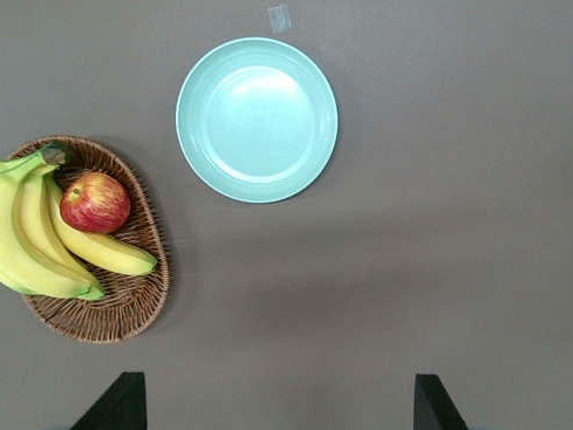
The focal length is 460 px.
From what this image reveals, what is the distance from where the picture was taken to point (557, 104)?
1.757 ft

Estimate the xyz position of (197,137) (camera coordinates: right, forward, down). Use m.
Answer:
(-0.109, 0.567, -0.096)

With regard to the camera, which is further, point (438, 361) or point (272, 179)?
point (438, 361)

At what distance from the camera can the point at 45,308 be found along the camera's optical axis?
24.49 inches

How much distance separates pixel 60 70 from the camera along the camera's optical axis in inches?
22.83

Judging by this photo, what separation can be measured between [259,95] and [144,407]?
45.7 centimetres

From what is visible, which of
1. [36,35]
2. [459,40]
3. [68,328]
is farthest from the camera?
[68,328]

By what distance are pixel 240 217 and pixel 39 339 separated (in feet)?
1.14

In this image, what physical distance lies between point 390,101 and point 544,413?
1.599 ft

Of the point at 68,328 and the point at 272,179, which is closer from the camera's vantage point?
the point at 272,179

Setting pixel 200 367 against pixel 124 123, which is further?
pixel 200 367

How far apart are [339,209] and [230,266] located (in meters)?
0.17

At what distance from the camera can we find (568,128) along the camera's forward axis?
0.54 metres

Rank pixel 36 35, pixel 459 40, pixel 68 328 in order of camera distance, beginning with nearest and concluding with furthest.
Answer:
pixel 459 40 < pixel 36 35 < pixel 68 328

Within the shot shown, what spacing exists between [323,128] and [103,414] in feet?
1.54

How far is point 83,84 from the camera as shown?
581 mm

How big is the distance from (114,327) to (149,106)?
29.9 centimetres

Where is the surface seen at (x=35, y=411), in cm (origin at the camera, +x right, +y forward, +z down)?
(-37.1, 69.1, 29.2)

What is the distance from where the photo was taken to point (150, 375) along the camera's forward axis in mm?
661

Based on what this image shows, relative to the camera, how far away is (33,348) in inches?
26.30

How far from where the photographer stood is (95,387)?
2.208 feet

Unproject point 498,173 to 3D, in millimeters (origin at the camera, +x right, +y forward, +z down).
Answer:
(269, 559, -52)

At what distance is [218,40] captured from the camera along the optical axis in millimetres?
556
